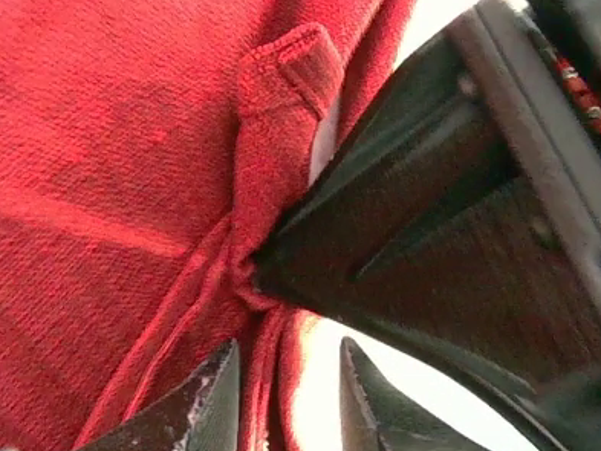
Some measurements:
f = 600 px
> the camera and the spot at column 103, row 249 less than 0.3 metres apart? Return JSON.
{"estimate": true}
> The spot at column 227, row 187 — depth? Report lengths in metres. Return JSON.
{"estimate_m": 0.145}
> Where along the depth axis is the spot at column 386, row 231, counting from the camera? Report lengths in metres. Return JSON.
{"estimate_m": 0.118}
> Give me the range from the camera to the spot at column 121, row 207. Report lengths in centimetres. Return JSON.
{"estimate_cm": 12.1}
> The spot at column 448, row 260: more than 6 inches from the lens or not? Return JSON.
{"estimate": false}
